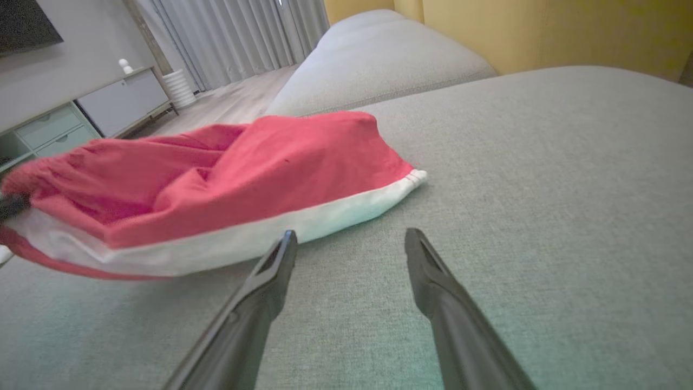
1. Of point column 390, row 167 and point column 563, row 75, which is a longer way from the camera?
Point column 563, row 75.
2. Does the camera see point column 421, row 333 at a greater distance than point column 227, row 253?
No.
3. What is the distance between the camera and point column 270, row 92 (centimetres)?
Roughly 247.3 cm.
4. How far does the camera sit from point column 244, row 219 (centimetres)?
Roughly 17.0 cm.
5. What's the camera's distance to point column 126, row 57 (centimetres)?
Roughly 260.5 cm.
